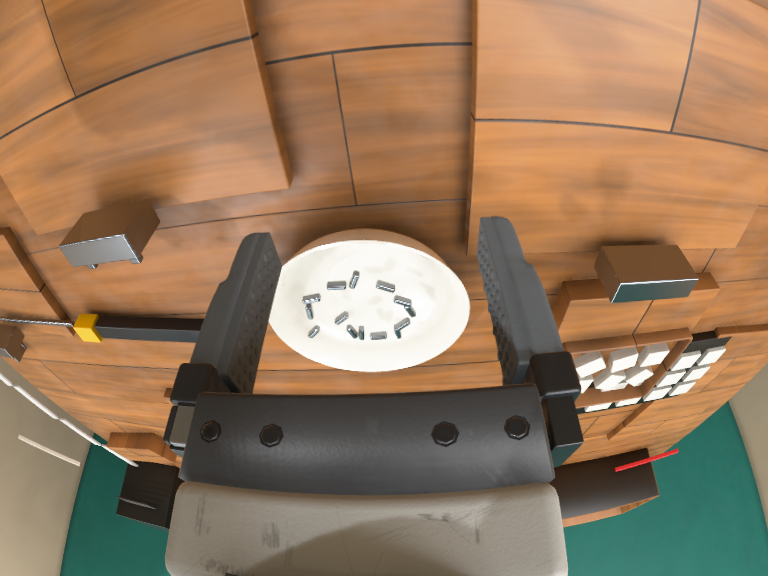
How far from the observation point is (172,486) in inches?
40.30

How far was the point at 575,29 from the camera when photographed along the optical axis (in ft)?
0.668

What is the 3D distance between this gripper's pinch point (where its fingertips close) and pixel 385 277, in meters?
0.273

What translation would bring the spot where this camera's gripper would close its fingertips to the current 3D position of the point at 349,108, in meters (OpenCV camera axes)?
(-0.023, -0.122, 0.146)

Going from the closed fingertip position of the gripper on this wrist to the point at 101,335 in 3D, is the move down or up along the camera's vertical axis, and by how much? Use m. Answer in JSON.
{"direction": "down", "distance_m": 0.084}

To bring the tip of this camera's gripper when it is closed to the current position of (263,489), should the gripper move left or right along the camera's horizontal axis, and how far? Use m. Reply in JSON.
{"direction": "left", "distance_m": 0.018}

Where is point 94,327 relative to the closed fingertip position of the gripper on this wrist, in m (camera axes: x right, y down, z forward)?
(-0.409, 0.072, 0.315)

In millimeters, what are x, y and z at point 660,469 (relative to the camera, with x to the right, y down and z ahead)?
(1274, 836, 1335)

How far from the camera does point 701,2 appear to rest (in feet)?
0.537

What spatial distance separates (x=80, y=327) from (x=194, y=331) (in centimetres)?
19.2

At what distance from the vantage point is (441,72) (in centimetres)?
25.3

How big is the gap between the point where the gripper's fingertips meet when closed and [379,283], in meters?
0.212

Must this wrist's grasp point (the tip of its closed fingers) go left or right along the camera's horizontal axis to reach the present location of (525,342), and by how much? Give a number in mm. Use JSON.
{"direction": "right", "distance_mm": 36}

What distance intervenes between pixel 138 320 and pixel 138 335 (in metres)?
0.021

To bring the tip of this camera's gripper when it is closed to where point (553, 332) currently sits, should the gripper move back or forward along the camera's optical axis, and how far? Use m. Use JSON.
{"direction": "back", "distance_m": 0.042}

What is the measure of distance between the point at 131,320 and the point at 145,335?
0.099ft

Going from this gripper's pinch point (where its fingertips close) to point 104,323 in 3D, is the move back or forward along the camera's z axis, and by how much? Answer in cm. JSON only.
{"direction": "forward", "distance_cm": 31.7}

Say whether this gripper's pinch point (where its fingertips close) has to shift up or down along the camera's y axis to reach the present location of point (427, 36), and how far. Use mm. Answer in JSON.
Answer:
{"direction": "up", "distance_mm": 161}

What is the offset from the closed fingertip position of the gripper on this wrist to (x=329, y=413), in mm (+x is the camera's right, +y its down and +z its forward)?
(-7, 39, -61)

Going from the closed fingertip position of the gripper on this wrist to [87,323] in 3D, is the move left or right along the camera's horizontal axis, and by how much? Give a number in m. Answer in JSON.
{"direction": "left", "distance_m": 0.420}
